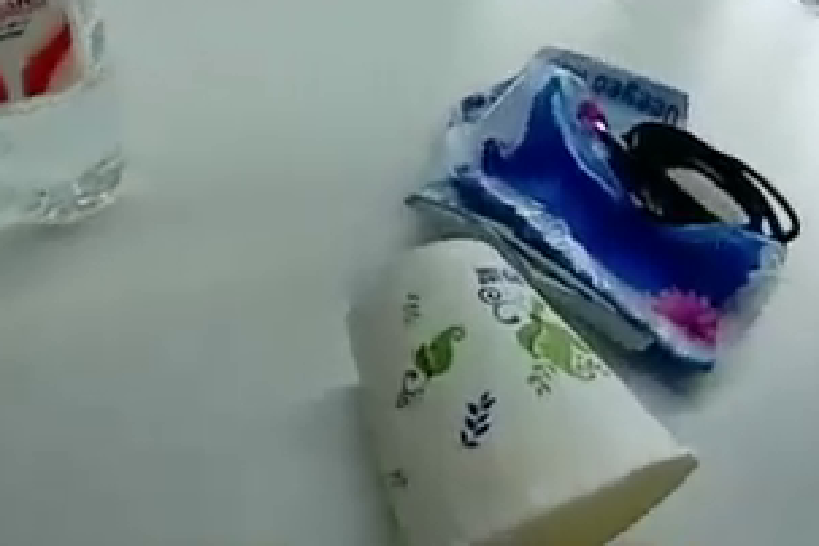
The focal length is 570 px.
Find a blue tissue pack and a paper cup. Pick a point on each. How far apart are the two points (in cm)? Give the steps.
Blue tissue pack: at (525, 177), depth ≈ 22.6 cm
Paper cup: at (517, 455), depth ≈ 10.9 cm
Offset in the image plane ≈ 8.6 cm
Depth offset = 22.6 − 10.9 = 11.7 cm
Distance = √(offset in the image plane² + depth offset²) = √(8.6² + 11.7²) = 14.5 cm
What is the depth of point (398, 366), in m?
0.133
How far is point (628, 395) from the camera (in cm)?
12.4
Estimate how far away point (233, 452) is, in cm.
15.9
